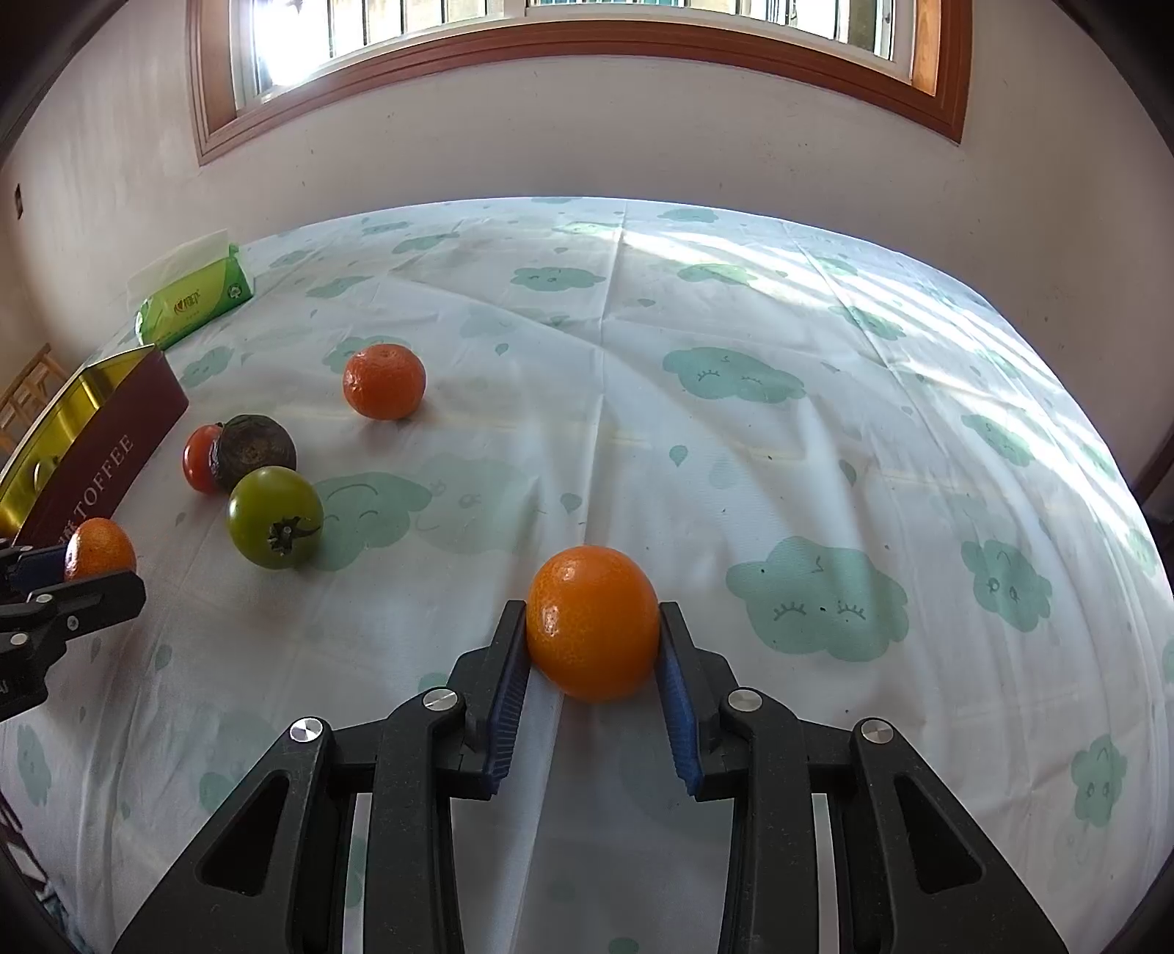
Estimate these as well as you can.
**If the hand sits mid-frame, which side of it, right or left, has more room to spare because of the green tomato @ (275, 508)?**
Right

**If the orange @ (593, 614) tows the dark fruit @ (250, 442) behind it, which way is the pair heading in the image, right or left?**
Right

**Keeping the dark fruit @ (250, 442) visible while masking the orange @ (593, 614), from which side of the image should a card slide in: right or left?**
Right

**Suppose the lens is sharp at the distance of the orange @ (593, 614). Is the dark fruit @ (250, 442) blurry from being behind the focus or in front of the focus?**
Behind the focus

